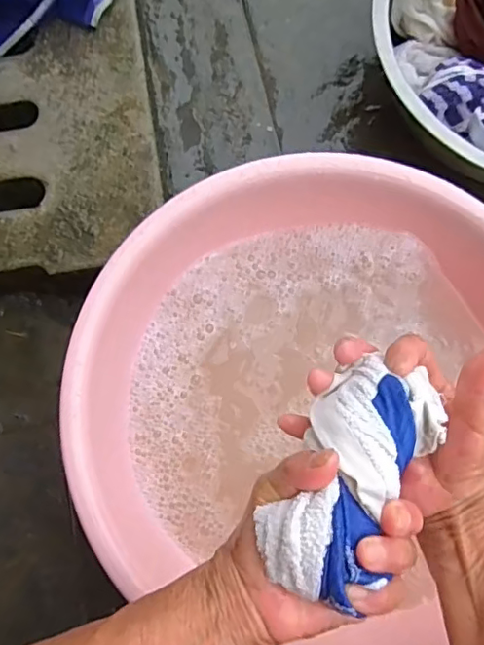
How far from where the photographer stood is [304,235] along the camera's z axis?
1.879 ft

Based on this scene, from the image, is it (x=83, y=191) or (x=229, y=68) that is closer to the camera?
(x=83, y=191)

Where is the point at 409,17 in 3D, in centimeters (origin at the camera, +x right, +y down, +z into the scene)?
(19.2, -35.1, 64.1)

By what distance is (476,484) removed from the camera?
344 millimetres

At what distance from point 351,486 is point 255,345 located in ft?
0.886

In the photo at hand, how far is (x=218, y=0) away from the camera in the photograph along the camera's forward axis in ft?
2.443

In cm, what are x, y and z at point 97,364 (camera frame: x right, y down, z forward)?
(-12.2, 3.6, 46.1)

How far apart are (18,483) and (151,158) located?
37.9cm

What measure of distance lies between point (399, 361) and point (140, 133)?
0.427 m

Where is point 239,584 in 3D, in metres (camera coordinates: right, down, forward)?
(-0.002, 0.144, 0.301)

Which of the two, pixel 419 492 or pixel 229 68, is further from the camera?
pixel 229 68

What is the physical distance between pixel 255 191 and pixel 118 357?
198mm

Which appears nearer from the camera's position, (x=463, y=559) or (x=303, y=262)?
(x=463, y=559)

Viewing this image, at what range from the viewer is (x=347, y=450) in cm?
29.9

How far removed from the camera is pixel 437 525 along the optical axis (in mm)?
352

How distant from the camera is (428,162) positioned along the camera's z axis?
2.239 feet

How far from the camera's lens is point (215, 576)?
30.8 cm

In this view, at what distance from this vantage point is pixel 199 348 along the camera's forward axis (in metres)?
0.545

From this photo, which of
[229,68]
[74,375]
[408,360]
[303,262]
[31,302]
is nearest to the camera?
[408,360]

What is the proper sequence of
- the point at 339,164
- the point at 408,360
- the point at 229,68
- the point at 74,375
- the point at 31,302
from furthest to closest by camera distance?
1. the point at 229,68
2. the point at 31,302
3. the point at 339,164
4. the point at 74,375
5. the point at 408,360

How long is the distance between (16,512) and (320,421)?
399 mm

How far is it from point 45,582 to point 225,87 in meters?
0.613

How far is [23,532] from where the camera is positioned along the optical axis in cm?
56.0
